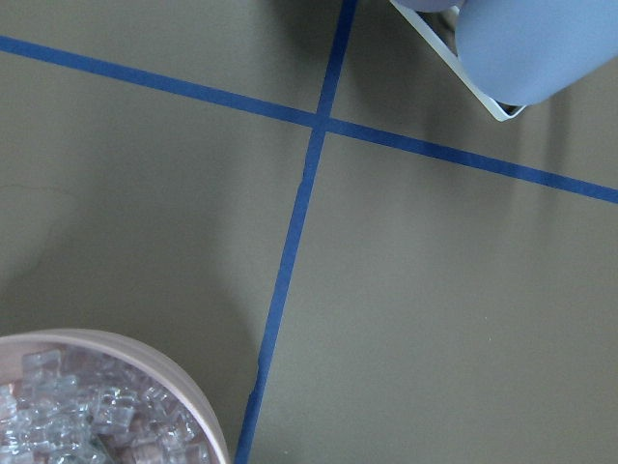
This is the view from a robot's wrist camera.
Say the depth of the surface at (179, 438).
=> 29.1cm
Compute the depth of the surface at (378, 291) in camera coordinates.
=> 33.3cm
How far is the surface at (456, 53) from me, looking through this camera?
=> 31.5cm
Please report the distance between the lens and the surface at (527, 296).
=> 34.0cm
Camera distance of the surface at (241, 366)?
=> 33.1cm
How far is the surface at (575, 138) from me, looking through this camera?
=> 33.3cm
Please compute the straight-line distance between the surface at (503, 374) and the surface at (456, 53).
=> 24.2cm
What's the camera's distance to the surface at (503, 374)?
=> 34.4cm
